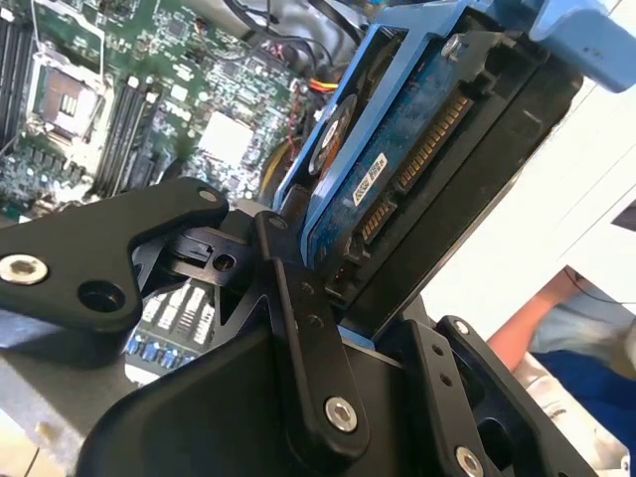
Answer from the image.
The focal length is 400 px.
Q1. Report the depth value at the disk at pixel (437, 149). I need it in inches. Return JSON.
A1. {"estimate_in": 3.6}

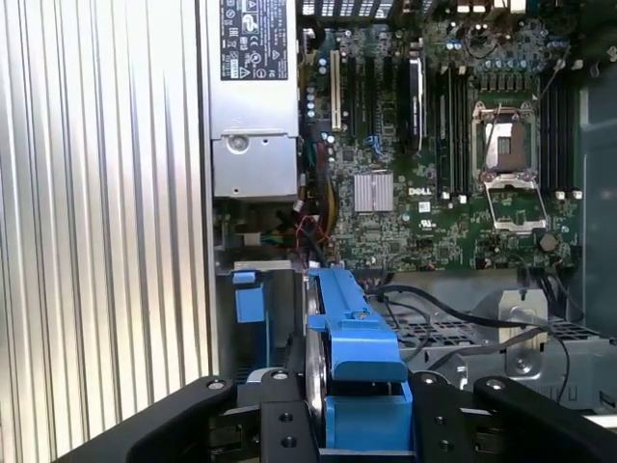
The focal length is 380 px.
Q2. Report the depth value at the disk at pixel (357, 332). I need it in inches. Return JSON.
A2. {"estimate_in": 4.2}

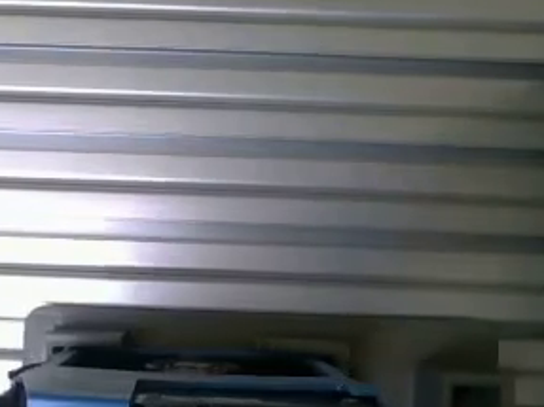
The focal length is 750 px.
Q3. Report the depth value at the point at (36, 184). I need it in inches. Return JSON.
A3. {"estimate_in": 13.4}

